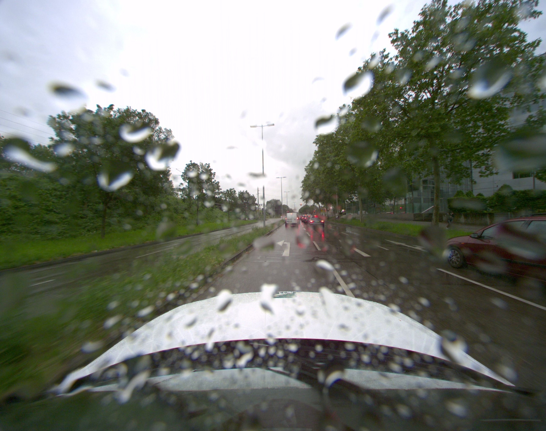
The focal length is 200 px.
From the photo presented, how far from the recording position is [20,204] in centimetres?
1584

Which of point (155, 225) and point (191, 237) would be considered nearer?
point (191, 237)

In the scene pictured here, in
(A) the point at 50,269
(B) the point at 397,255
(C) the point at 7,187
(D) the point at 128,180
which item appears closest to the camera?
(B) the point at 397,255

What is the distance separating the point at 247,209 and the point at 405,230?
159 feet

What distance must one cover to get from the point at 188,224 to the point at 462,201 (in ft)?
115

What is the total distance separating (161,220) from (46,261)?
2152 centimetres

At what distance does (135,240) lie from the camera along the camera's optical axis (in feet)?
45.3

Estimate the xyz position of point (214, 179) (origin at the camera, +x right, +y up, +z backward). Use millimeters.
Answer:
(-9136, 4981, -29932)

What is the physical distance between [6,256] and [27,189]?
15.1 metres

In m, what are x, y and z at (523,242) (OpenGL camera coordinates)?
(4.89, -0.54, -4.04)

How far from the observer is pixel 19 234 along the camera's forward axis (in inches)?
524

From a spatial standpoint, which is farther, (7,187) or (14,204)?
(7,187)

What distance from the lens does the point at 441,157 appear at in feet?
50.4

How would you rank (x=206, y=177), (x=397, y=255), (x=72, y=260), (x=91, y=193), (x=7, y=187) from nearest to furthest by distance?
(x=397, y=255), (x=72, y=260), (x=91, y=193), (x=7, y=187), (x=206, y=177)

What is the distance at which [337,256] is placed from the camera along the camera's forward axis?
7.40 metres

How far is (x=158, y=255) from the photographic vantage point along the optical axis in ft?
14.2

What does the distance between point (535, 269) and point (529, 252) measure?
33cm

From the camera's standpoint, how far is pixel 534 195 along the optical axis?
1638 centimetres

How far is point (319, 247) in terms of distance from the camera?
30.9ft

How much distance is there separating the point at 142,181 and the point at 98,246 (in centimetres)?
632

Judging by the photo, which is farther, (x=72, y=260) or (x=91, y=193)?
(x=91, y=193)

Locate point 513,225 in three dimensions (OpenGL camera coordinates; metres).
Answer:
(5.00, -0.22, -4.33)

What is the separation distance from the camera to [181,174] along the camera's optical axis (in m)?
40.5
